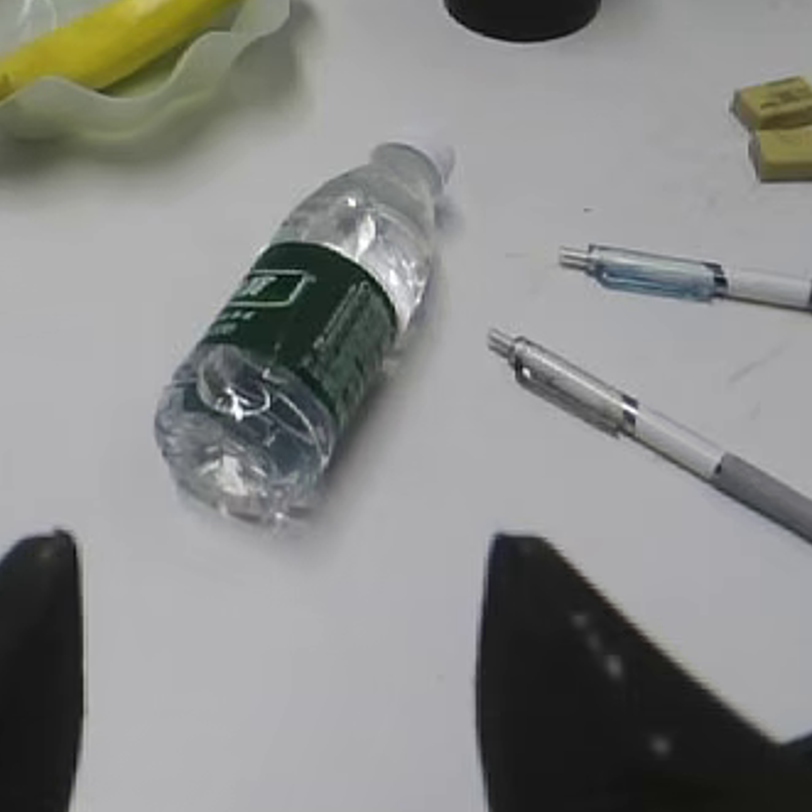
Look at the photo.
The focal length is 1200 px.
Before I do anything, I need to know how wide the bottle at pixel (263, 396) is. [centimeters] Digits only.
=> 6
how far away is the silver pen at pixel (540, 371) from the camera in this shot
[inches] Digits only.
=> 17
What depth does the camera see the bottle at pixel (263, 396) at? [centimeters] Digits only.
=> 38
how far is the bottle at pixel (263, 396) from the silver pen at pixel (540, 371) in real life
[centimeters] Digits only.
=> 12
